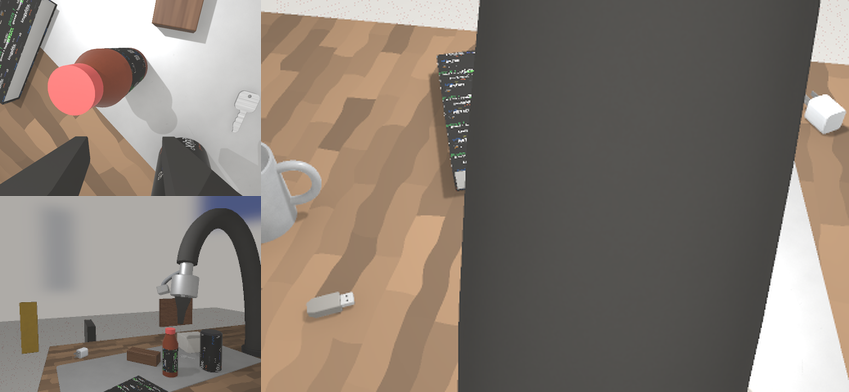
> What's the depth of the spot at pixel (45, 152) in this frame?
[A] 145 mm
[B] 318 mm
B
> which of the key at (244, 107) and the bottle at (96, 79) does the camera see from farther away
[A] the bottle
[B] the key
B
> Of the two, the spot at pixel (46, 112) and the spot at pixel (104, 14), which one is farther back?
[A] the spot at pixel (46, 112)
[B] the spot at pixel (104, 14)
A
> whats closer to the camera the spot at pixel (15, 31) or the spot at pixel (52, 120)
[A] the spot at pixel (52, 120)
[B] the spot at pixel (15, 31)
B
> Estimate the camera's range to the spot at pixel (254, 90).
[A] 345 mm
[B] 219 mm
B
